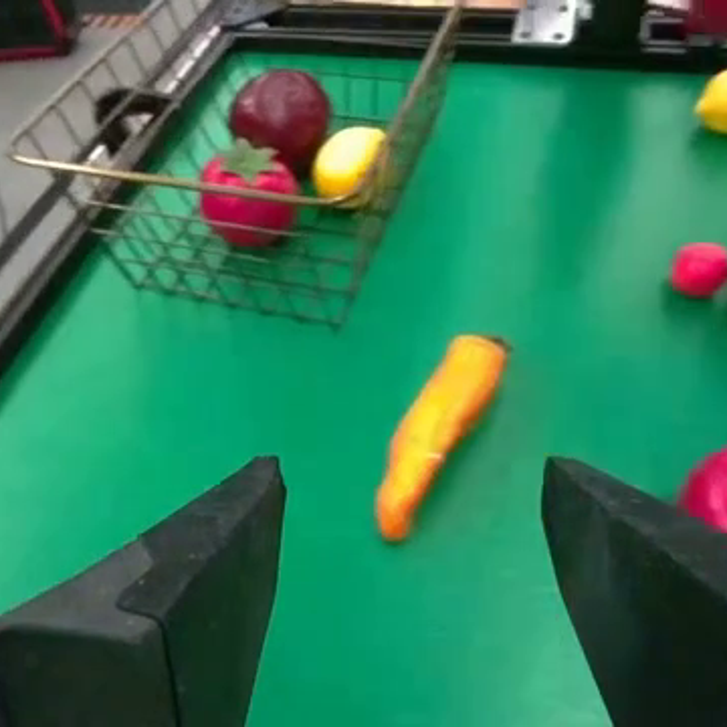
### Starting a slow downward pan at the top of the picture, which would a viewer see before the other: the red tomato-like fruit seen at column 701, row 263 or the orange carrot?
the red tomato-like fruit

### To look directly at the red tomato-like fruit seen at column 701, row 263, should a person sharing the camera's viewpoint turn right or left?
right

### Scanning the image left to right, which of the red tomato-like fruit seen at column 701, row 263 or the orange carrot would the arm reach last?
the red tomato-like fruit

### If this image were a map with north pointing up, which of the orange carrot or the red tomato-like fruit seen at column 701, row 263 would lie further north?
the red tomato-like fruit

